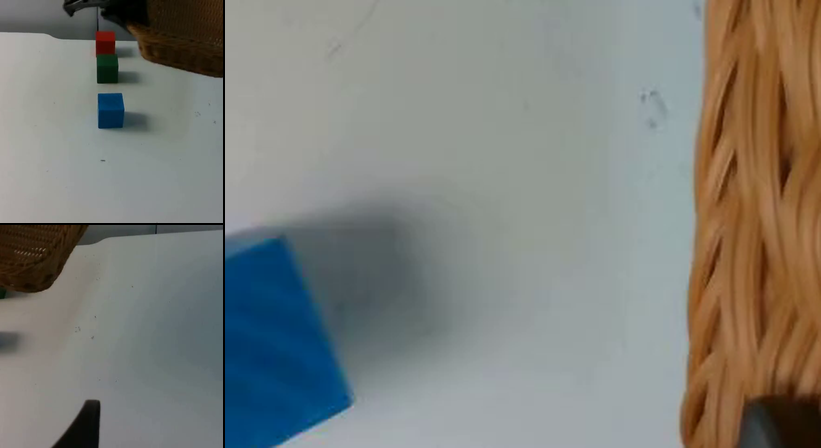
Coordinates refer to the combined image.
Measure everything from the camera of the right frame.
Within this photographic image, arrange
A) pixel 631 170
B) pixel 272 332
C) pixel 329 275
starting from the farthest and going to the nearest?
pixel 631 170
pixel 329 275
pixel 272 332

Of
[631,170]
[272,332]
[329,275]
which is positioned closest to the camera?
[272,332]

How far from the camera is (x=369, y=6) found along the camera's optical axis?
32.4 centimetres

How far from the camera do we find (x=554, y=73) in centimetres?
35.9

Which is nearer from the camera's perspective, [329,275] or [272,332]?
[272,332]

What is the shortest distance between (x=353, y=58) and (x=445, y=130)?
40 mm

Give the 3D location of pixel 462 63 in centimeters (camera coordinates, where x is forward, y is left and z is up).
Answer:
(34.0, 2.1, 5.6)

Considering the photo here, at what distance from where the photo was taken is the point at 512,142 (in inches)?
13.75

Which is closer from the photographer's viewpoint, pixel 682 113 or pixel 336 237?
pixel 336 237

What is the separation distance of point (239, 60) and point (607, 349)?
6.53 inches

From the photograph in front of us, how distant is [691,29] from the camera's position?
0.391m

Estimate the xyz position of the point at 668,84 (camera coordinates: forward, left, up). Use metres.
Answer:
(0.385, -0.057, 0.054)

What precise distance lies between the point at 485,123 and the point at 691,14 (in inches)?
4.11

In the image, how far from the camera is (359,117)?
0.321 meters

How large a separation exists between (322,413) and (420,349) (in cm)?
7.2

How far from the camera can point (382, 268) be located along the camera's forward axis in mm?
323

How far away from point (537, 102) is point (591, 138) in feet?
0.086

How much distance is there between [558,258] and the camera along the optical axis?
0.357 meters

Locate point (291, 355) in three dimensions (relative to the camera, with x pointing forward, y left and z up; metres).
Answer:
(0.255, 0.060, -0.034)

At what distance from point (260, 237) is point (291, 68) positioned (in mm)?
63

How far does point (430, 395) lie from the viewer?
1.083 feet

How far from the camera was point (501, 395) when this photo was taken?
0.343m

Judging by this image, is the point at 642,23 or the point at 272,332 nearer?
the point at 272,332
